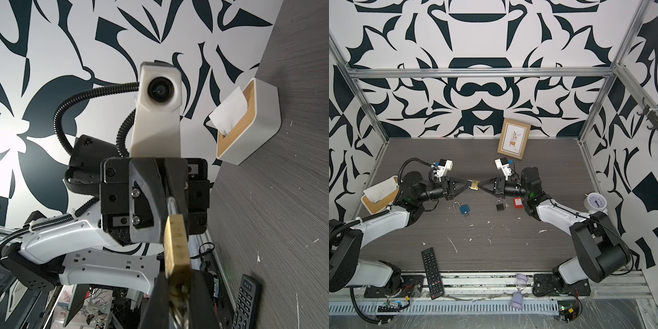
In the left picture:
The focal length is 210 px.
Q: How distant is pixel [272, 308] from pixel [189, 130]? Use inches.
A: 20.0 in
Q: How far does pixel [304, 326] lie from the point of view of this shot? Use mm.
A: 262 mm
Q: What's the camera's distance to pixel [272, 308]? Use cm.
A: 32.1 cm
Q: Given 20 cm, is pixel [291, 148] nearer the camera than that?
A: no
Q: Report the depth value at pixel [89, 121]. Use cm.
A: 67.7 cm
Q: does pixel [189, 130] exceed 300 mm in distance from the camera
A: yes
